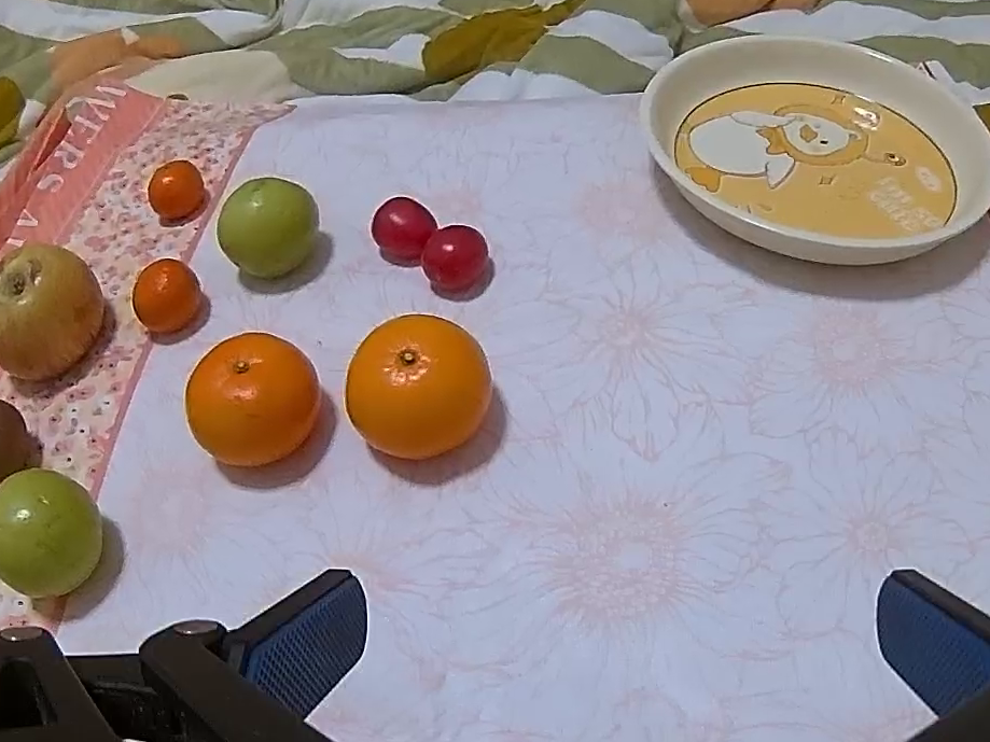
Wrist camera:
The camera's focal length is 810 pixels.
Of the green apple at (39,525) and the plate, nearest the camera position is the green apple.
Edge to edge, the orange at (416,374) spans 5.8 centimeters.
The camera's distance to the orange at (416,374) comes out to 29.8 centimeters.
